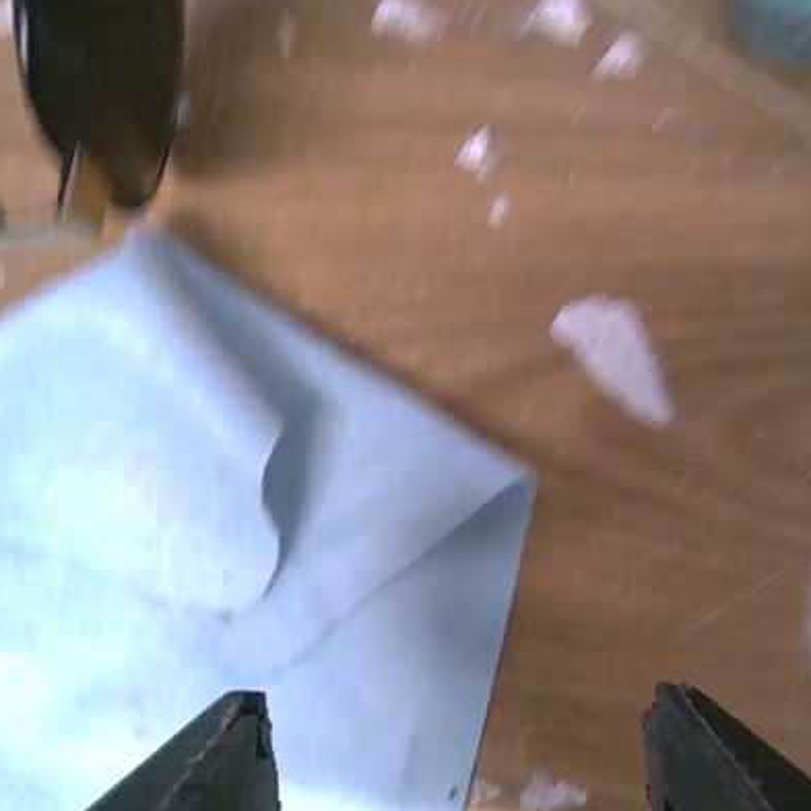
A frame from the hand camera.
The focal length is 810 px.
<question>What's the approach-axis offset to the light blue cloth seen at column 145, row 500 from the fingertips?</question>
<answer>3.8 centimetres</answer>
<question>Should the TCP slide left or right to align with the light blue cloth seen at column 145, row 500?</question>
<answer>left</answer>
